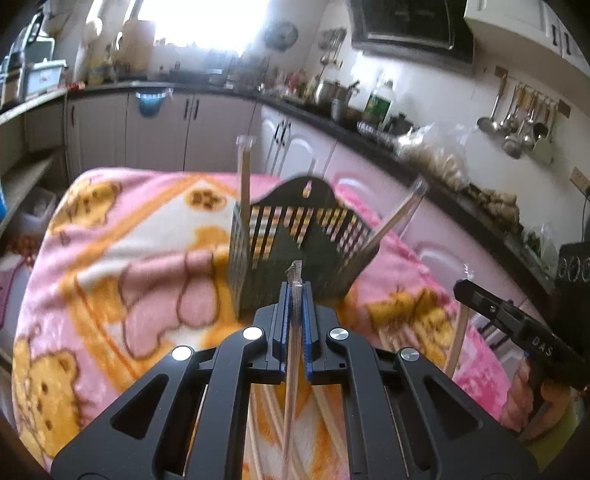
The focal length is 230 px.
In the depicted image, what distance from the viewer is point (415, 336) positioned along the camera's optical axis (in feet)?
1.02

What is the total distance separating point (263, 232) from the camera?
0.28 m

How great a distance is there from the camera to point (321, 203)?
0.29 metres

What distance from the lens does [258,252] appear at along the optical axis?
30.5cm

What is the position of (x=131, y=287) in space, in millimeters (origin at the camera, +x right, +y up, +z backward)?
(-212, -67, -234)

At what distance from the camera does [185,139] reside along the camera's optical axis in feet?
3.95

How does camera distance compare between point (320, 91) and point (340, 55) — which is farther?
point (340, 55)

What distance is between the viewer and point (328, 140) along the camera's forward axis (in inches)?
31.71

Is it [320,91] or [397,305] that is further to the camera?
[320,91]

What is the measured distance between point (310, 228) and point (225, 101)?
126.7cm

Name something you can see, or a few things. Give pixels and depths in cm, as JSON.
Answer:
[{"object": "black basket", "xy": [295, 251], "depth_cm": 23.7}, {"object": "pink blanket", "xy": [122, 266], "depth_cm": 24.6}]

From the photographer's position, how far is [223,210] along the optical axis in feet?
1.41

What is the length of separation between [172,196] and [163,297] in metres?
0.25

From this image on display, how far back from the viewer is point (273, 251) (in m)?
0.28

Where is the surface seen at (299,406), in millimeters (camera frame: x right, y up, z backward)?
(5, -181, -192)

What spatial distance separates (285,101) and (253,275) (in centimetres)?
116.7

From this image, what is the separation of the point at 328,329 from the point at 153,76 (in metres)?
1.82

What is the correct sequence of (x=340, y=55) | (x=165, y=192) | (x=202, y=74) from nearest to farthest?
(x=165, y=192) < (x=202, y=74) < (x=340, y=55)
